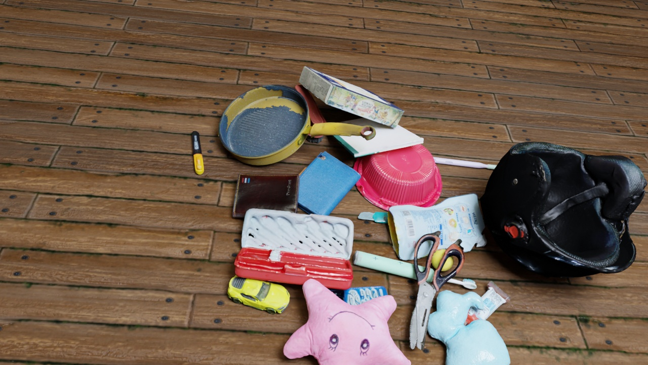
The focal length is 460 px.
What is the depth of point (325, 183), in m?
0.91
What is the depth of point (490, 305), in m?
0.79
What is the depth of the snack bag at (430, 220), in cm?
89.2
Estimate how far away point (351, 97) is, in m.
0.99
